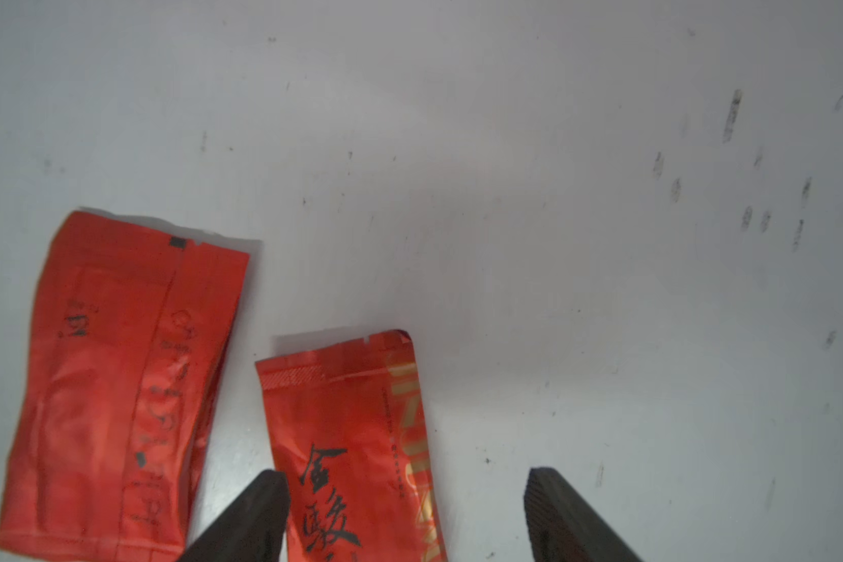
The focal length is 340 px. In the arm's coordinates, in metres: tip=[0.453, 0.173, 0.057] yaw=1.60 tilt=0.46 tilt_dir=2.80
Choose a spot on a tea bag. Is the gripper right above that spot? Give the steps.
Tea bag: at (348, 459)
Going straight down, the gripper lands at: (372, 427)
Offset right in the image ≈ -0.009 m
Offset up in the image ≈ -0.009 m
Image right, in the arm's axes = (cos(yaw), sin(yaw)) = (cos(1.60), sin(1.60)) = (-0.029, 1.000)
Image up, in the arm's axes = (-sin(yaw), cos(yaw)) = (-1.000, -0.029)
Move = offset right × image right + offset up × image up = -0.009 × (-0.029, 1.000) + (-0.009) × (-1.000, -0.029) = (0.009, -0.009) m
New position = tip + move = (0.453, 0.173) + (0.009, -0.009) = (0.462, 0.164) m
Distance to move = √(0.009² + (-0.009)²) = 0.013 m
Lined up (within 0.02 m)? 0.013 < 0.02, so yes
